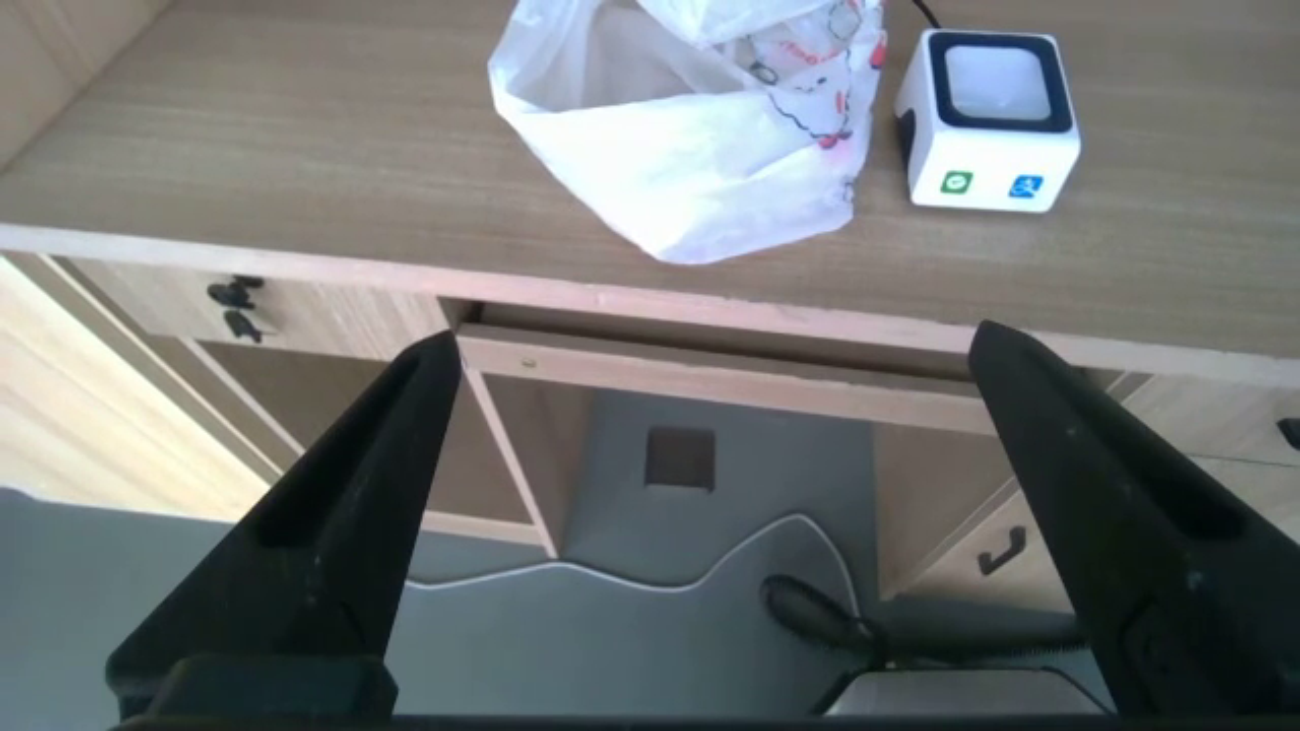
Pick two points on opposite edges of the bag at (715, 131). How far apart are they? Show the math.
Real size ≈ 22.6 cm
Opposite edges: (516, 131), (868, 131)
Size in the image = 868 - 516 = 352 px
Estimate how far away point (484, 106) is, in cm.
51.8
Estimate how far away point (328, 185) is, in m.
0.469
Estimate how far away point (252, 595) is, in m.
0.076
